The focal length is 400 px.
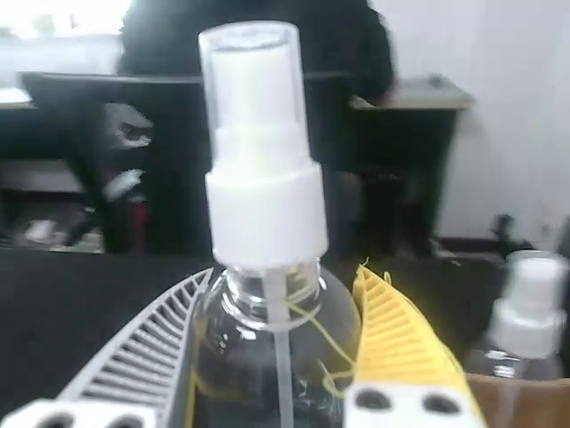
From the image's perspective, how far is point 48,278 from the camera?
17.30 inches

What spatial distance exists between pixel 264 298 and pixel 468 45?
5.985 feet

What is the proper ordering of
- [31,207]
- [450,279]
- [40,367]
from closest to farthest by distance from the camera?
[40,367] → [450,279] → [31,207]

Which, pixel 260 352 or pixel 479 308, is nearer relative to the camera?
pixel 260 352

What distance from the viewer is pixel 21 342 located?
34.5cm

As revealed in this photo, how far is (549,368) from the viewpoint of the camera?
0.173m

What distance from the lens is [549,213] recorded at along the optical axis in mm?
1548

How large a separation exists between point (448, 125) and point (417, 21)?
18.30 inches

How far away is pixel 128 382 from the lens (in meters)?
0.080

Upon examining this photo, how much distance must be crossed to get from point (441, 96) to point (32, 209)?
1.981m

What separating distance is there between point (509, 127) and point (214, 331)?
5.779 ft

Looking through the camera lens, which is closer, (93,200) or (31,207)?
(93,200)

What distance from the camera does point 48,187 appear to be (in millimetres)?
1991

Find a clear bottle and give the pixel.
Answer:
(266,348)

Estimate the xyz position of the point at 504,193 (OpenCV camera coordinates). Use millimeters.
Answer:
(939, -64, 1662)

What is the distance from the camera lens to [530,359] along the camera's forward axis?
0.174m

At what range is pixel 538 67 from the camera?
1422 mm

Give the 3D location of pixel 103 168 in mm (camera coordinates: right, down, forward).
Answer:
(-269, -63, 642)
